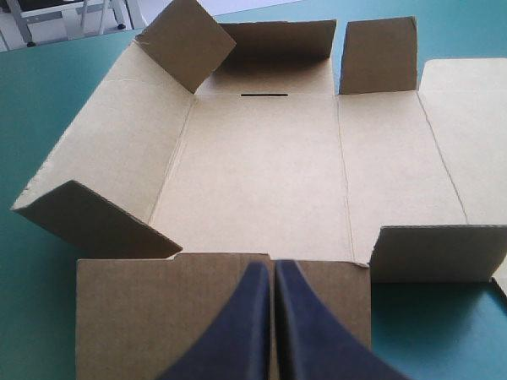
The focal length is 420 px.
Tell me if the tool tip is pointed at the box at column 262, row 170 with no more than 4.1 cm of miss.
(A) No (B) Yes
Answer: (A) No
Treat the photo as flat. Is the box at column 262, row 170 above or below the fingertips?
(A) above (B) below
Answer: (A) above
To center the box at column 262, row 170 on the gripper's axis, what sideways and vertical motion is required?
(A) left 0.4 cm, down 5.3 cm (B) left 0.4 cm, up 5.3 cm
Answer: (A) left 0.4 cm, down 5.3 cm
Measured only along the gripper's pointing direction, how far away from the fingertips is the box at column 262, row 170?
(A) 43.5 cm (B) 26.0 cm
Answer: (B) 26.0 cm
